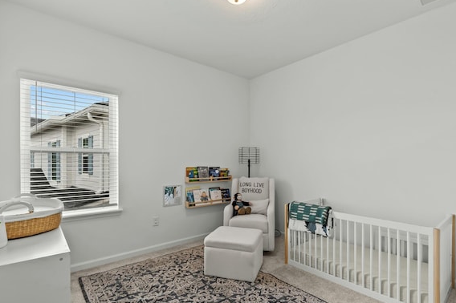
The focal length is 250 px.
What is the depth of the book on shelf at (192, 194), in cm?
352.9
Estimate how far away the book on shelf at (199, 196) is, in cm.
363.9
